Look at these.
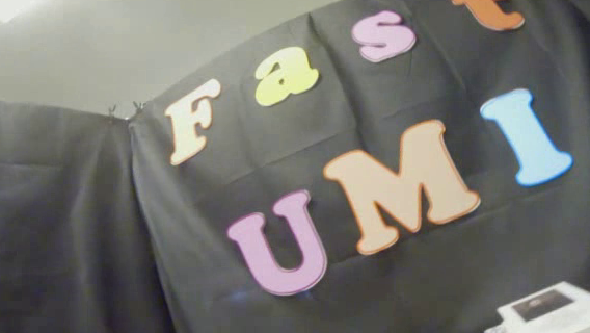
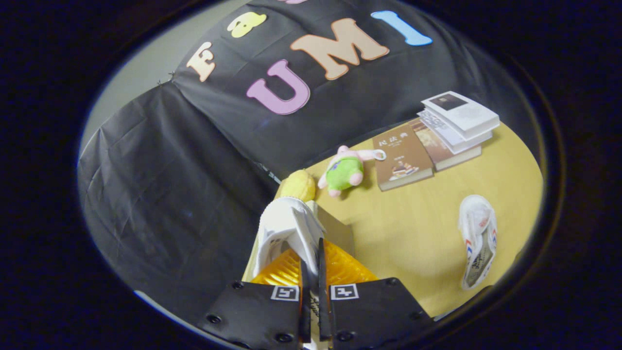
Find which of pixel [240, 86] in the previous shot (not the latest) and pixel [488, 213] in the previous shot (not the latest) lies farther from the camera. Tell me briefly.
Pixel [240, 86] in the previous shot (not the latest).
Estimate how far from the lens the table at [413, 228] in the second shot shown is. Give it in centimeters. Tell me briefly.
Roughly 31.2 cm.
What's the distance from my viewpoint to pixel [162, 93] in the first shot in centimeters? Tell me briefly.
About 148.7 cm from the camera.
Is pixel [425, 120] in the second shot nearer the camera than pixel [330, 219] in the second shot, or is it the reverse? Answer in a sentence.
That would be pixel [330, 219] in the second shot.
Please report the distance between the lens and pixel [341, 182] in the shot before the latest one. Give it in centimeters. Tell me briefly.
Looks like 101.1 cm.
